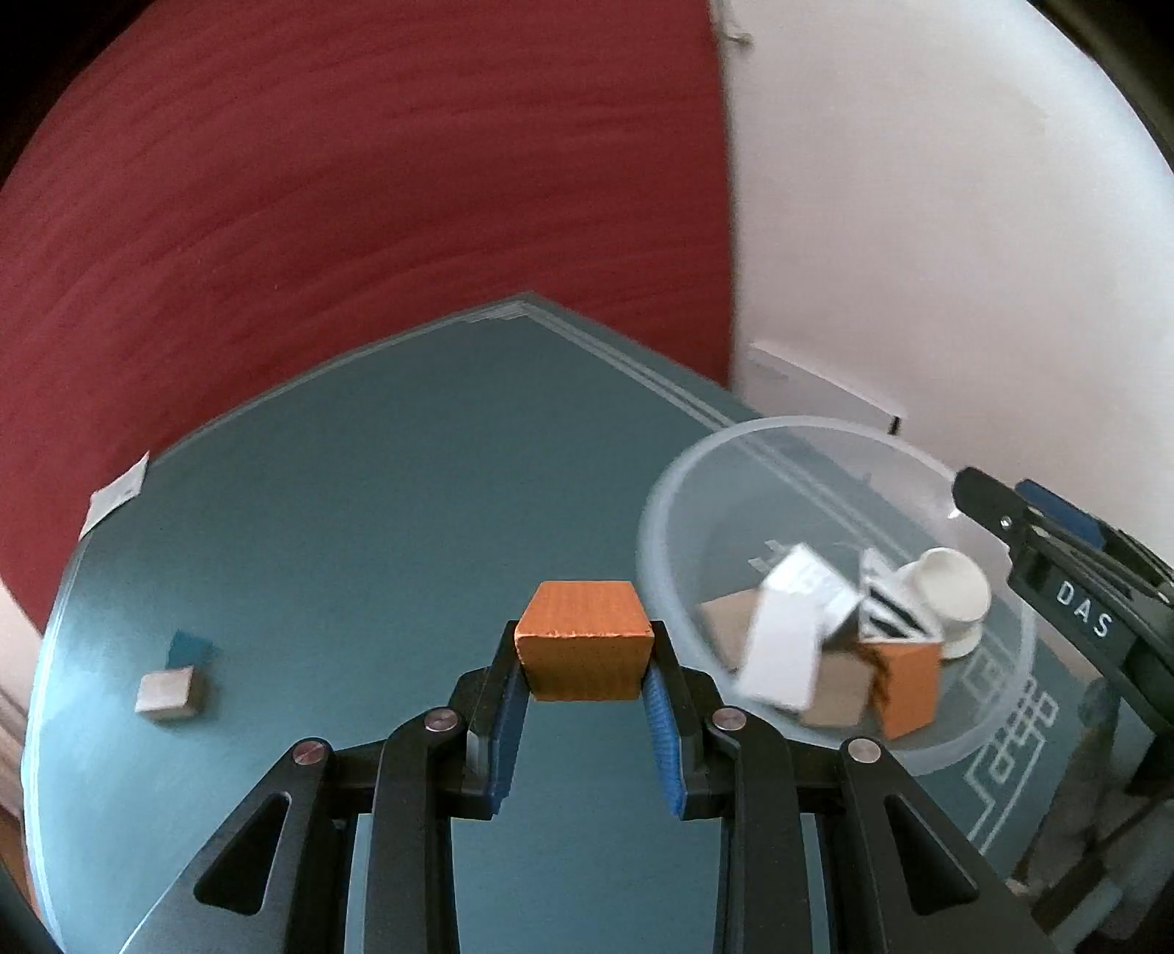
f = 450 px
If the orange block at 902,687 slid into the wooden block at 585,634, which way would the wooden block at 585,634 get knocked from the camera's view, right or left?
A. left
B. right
A
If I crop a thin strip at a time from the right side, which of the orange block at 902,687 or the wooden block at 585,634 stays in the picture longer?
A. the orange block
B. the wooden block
B
